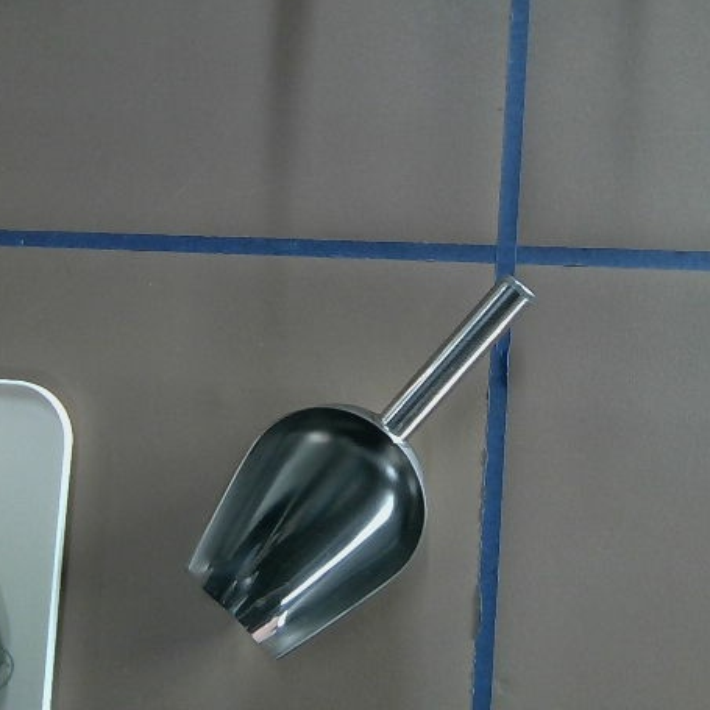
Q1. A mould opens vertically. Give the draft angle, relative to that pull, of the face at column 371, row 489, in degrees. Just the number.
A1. 82

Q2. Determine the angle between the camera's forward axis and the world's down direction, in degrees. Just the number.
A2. 8

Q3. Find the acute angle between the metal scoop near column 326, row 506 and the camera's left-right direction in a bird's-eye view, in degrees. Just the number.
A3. 43

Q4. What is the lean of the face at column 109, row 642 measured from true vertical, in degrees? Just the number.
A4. 90

